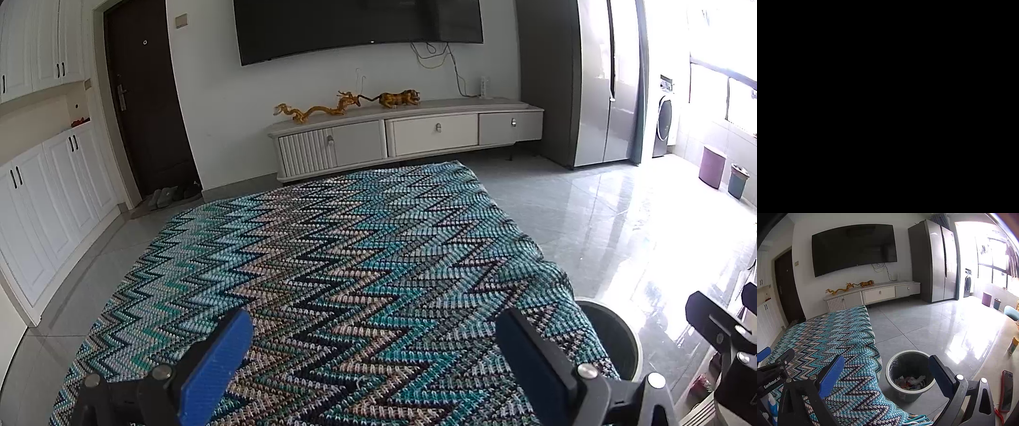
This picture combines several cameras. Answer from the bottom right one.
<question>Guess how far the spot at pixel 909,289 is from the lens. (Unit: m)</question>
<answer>1.864 m</answer>
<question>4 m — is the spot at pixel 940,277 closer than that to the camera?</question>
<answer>yes</answer>
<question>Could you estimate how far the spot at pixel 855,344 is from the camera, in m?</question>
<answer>0.291 m</answer>
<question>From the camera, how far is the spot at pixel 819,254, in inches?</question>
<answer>43.0 in</answer>
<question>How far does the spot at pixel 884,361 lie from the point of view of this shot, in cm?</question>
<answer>80.9 cm</answer>
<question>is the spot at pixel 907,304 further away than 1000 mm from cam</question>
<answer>yes</answer>
